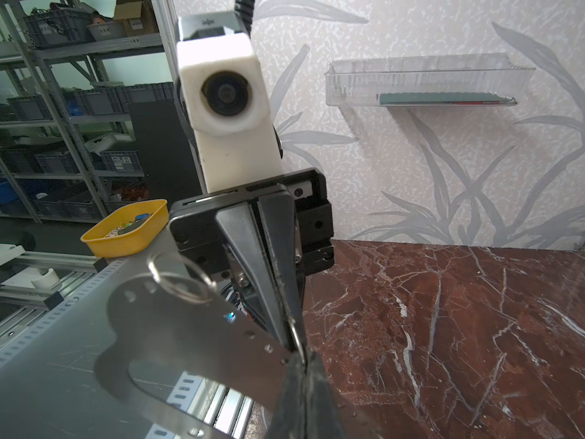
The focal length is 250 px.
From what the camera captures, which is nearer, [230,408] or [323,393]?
[323,393]

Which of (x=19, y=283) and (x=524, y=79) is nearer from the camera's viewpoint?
(x=524, y=79)

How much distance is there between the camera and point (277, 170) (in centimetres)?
16.6

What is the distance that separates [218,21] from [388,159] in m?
0.60

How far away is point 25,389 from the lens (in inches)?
16.32

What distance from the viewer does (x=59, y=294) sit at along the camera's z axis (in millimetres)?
578

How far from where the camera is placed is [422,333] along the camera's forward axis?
423 millimetres

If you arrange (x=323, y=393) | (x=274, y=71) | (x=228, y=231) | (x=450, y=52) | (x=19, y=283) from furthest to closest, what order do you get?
(x=19, y=283) → (x=274, y=71) → (x=450, y=52) → (x=228, y=231) → (x=323, y=393)

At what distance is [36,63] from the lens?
2114 mm

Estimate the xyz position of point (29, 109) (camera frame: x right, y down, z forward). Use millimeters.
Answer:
(-2332, -920, 2295)

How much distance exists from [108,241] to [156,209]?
208 mm

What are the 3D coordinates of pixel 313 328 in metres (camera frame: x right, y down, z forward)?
(0.039, 0.190, 0.457)

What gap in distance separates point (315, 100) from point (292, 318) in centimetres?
60.1

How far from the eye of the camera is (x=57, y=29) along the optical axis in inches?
73.26

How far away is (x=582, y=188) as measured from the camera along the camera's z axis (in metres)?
0.55

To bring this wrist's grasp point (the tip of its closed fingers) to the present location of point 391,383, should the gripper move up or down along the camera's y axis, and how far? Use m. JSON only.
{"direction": "down", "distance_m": 0.178}

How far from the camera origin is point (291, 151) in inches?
26.91

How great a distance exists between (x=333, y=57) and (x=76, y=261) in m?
0.82

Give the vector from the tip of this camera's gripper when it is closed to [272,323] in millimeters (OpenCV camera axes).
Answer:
(-11, -10, 9)

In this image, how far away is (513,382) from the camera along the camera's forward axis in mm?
345

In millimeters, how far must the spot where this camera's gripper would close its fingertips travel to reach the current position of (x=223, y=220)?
77

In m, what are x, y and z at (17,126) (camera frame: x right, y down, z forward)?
(-2.499, -0.797, 2.357)

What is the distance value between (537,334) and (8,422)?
2.746 ft

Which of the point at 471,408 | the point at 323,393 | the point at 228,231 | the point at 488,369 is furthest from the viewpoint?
the point at 488,369

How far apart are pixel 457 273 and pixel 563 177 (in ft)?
1.10

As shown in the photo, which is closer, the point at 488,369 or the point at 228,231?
the point at 228,231

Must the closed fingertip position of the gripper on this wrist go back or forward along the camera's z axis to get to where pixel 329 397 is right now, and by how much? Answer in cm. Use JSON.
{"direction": "back", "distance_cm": 2.5}
